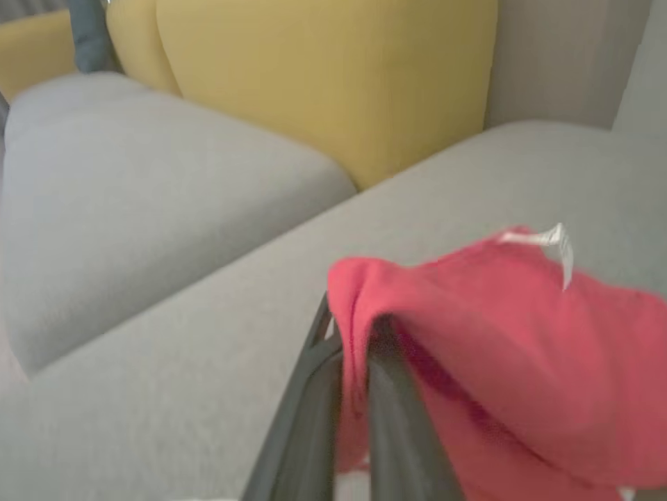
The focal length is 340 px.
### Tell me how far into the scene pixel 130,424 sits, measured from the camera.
233mm

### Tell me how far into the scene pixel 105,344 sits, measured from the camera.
312mm

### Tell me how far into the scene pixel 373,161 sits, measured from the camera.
629mm

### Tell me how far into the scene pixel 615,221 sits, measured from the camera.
323mm

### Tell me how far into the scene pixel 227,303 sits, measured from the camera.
321mm

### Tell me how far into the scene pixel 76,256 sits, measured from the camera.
467mm

